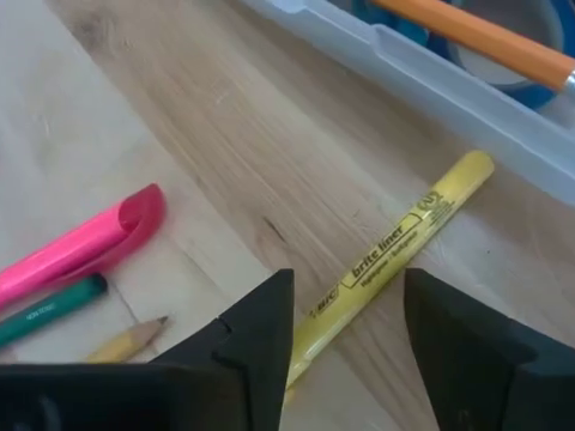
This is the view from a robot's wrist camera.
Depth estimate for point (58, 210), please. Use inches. Approximately 6.0 in.
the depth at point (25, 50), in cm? Approximately 17.9 cm.
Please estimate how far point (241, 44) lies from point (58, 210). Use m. Approximately 0.093 m.
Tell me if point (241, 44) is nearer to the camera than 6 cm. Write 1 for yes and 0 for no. 0
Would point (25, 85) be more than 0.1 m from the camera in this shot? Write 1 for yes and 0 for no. 1
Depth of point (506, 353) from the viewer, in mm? Approximately 59 mm.
